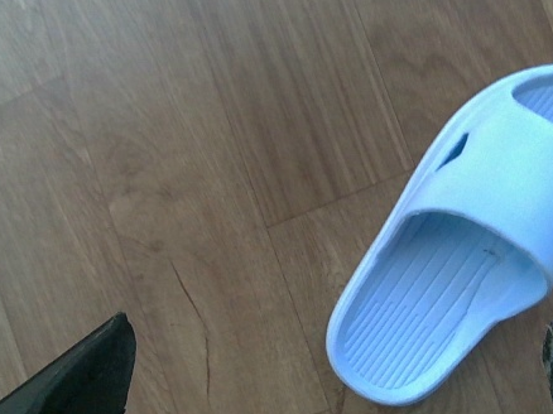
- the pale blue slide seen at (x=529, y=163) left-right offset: Right: 11.9 centimetres
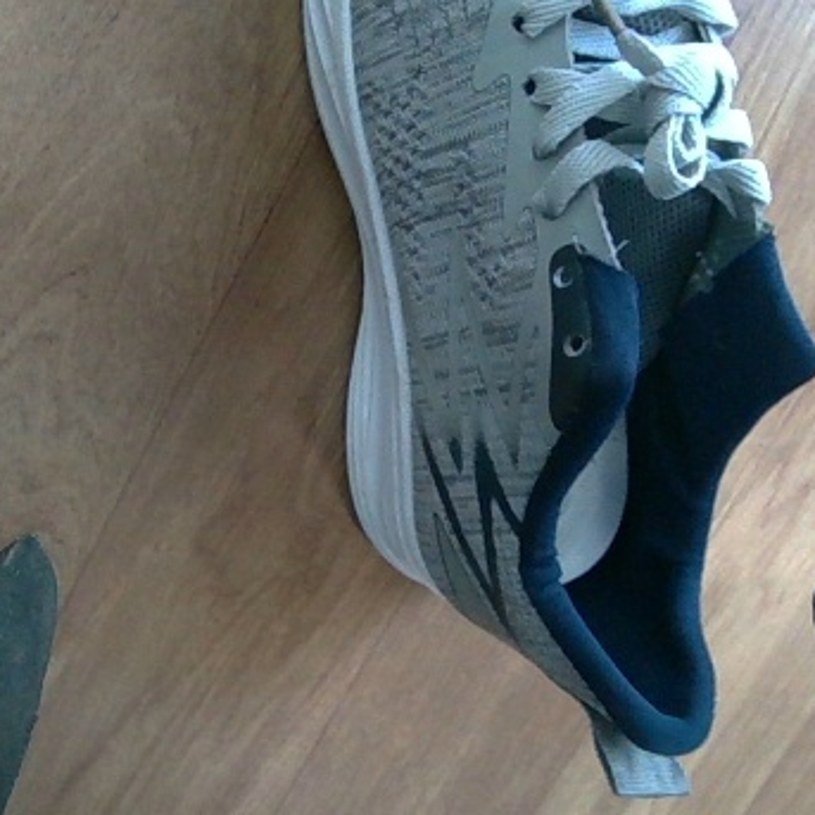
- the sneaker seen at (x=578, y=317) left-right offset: Right: 3.9 centimetres
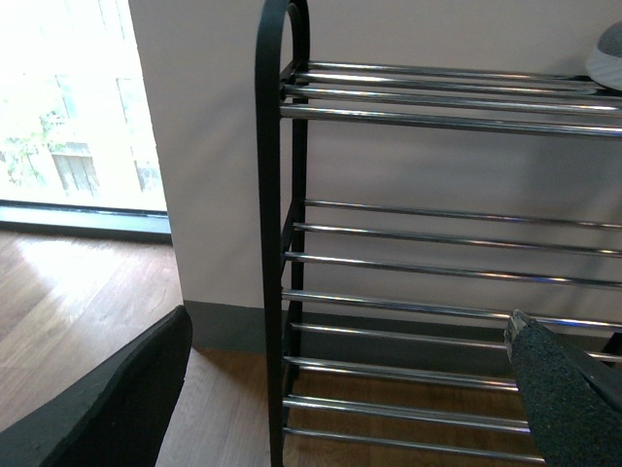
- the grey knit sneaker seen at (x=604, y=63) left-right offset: Right: 24.1 centimetres
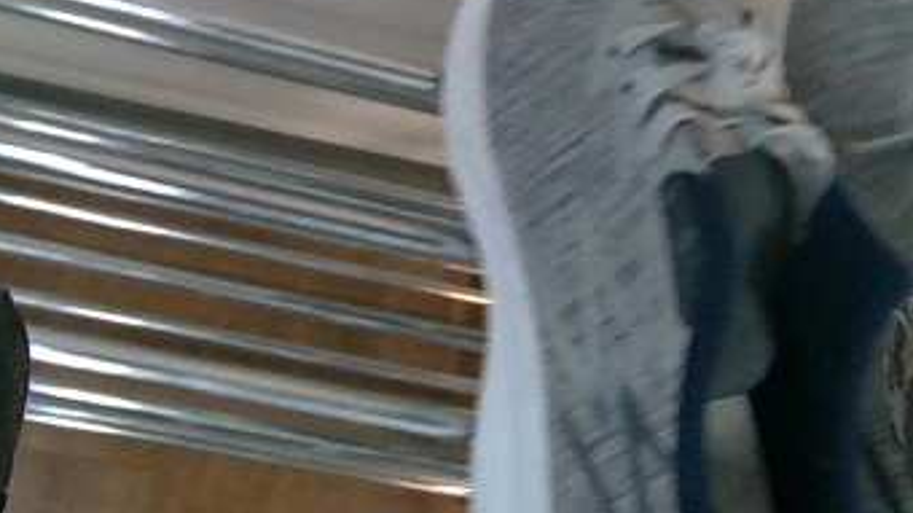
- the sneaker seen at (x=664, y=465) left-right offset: Right: 6.5 centimetres
